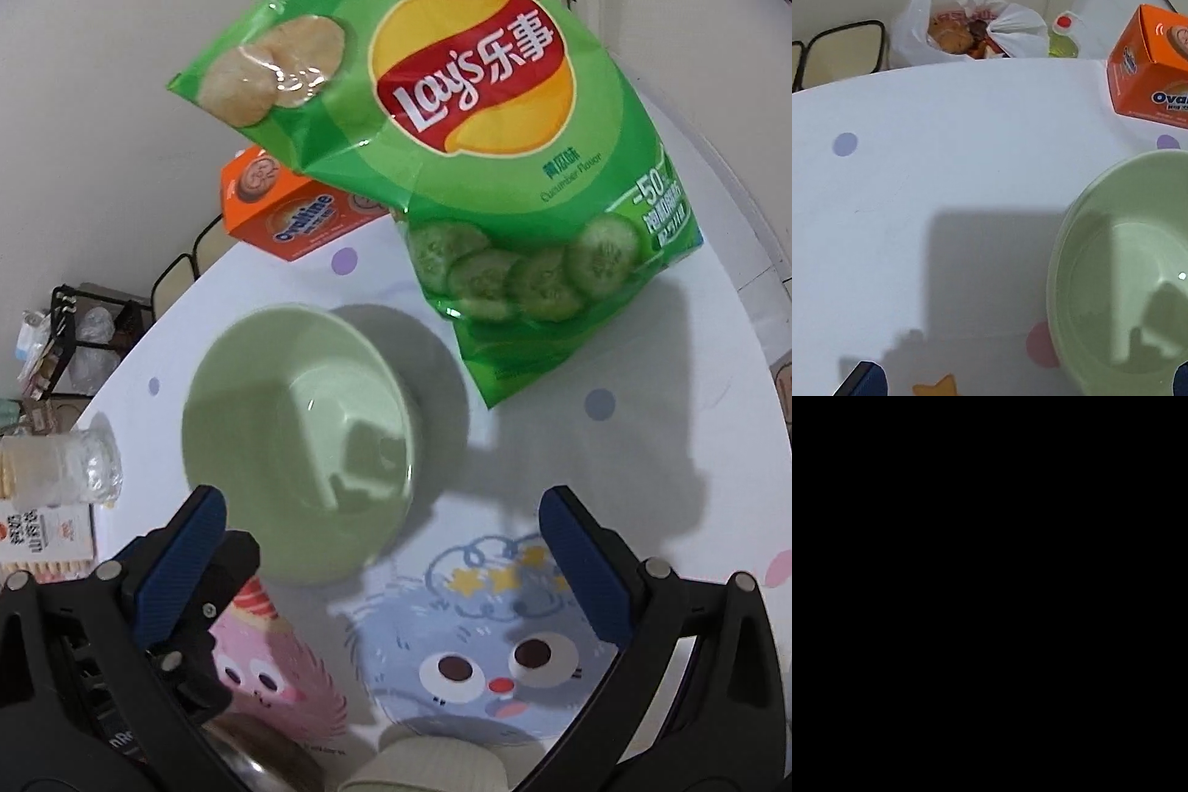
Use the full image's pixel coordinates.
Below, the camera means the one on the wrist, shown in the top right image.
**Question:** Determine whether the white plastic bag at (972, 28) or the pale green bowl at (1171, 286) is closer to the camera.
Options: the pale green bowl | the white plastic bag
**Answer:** the pale green bowl

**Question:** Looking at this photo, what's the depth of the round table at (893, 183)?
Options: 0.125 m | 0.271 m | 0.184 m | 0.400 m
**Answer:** 0.184 m

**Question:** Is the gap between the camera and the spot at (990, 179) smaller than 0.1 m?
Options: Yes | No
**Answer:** No

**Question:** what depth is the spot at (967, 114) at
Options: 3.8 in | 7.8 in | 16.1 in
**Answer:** 7.8 in

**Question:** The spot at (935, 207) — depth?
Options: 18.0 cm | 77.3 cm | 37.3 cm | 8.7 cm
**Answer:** 18.0 cm

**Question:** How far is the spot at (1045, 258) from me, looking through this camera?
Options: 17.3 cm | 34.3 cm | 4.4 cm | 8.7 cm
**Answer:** 17.3 cm

